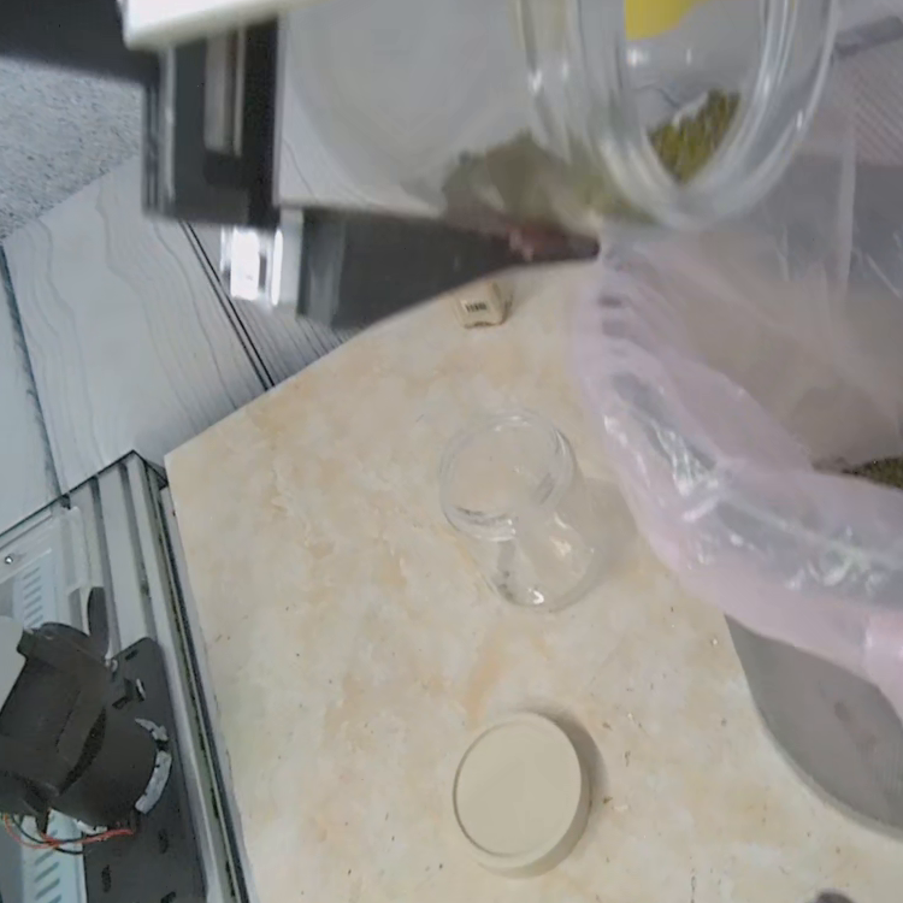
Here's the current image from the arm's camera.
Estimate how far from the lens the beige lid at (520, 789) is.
44.2 cm.
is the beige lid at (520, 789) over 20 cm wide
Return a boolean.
False
